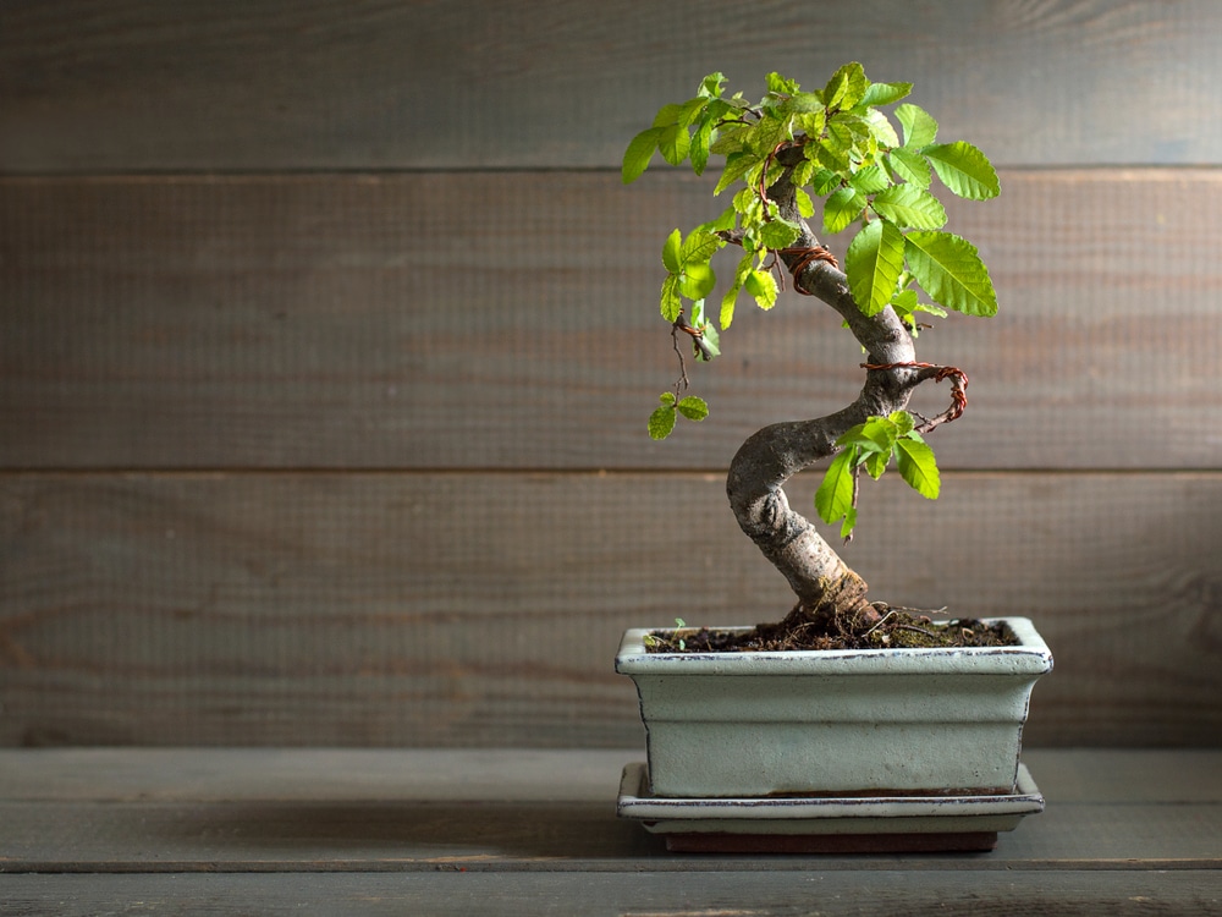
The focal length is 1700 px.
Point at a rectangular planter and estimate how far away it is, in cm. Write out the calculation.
Pixel: (836, 717)
Endpoints: (645, 724), (1027, 709)
Size in the image = sqrt((1027 - 645)^2 + (724 - 709)^2) = 382 px
Actual size ≈ 17.6 cm
Depth = focal length * actual size / size in the image = 1700 * 17.6 / 382 = 78.3 cm
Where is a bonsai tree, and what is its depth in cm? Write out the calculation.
Pixel: (867, 292)
Endpoints: (813, 92), (842, 644)
Size in the image = sqrt((842 - 813)^2 + (644 - 92)^2) = 553 px
Actual size ≈ 25.0 cm
Depth = focal length * actual size / size in the image = 1700 * 25.0 / 553 = 76.9 cm
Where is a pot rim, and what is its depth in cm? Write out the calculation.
Pixel: (838, 660)
Endpoints: (615, 660), (1051, 657)
Size in the image = sqrt((1051 - 615)^2 + (660 - 657)^2) = 436 px
Actual size ≈ 19.8 cm
Depth = focal length * actual size / size in the image = 1700 * 19.8 / 436 = 77.2 cm
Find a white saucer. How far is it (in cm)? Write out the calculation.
Pixel: (827, 821)
Endpoints: (618, 813), (1040, 810)
Size in the image = sqrt((1040 - 618)^2 + (813 - 810)^2) = 422 px
Actual size ≈ 19.7 cm
Depth = focal length * actual size / size in the image = 1700 * 19.7 / 422 = 79.4 cm
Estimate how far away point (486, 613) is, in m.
1.04
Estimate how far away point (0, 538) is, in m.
1.04
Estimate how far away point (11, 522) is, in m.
1.04
